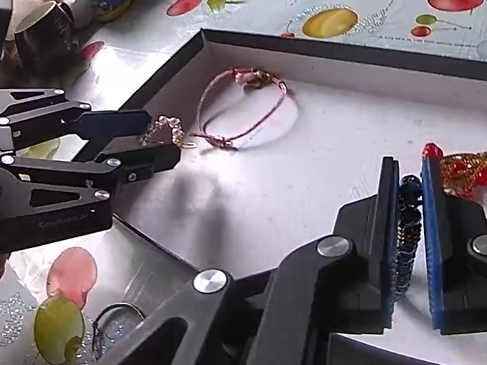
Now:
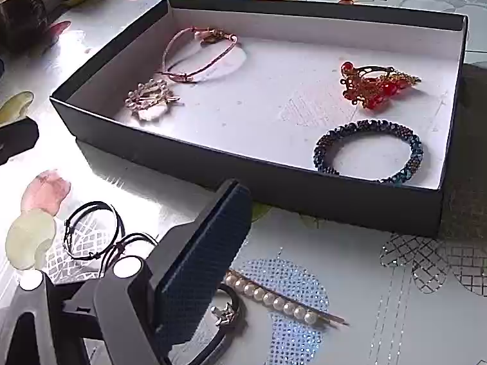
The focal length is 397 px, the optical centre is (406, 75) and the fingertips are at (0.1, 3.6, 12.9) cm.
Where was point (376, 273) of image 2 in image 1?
out of view
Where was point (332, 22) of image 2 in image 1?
[409, 74]
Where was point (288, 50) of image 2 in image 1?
[351, 105]
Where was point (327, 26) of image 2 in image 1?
[402, 77]
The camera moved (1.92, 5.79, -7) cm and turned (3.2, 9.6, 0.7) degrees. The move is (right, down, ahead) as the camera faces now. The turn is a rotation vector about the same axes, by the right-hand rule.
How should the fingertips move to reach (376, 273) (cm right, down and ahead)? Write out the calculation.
Same point in image 1: out of view, so can't triangulate
Depth by eye: about 17.5 cm
Right of the camera: about -1.4 cm
Down from the camera: about 9.6 cm
Offset = (right, down, depth) - fingertips = (-1.4, 9.6, 17.5) - (0.1, 3.6, 12.9) = (-1.5, 6.0, 4.6) cm
Would the fingertips close on that exact spot? no
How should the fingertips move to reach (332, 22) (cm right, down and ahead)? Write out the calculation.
Same point in image 1: (409, 74)
Lens distortion: small
Without the rotation = (409, 74) rotated by (-3.2, -9.6, -0.7) degrees = (342, 97)
Shift in y = 97 - 22 = 75 px
Pixels from centre = 97 - 75 = 22 px
Depth = (focal length * move down - pixels from centre * move ahead) / shift = (397 * 5.79 - 22 * (-7)) / 75 = (2298.63 - (-154)) / 75 = 2452.63 / 75 = 32.7 cm
Right of the camera = (x - centre x) * depth / focal length = (332 - 406) * 32.7 / 397 = -6.1 cm
Down from the camera = (y - centre y) * depth / focal length = (22 - 75) * 32.7 / 397 = -4.4 cm
Offset = (right, down, depth) - fingertips = (-6.1, -4.4, 32.7) - (0.1, 3.6, 12.9) = (-6.2, -8.0, 19.8) cm
Would the fingertips close on that exact spot? no
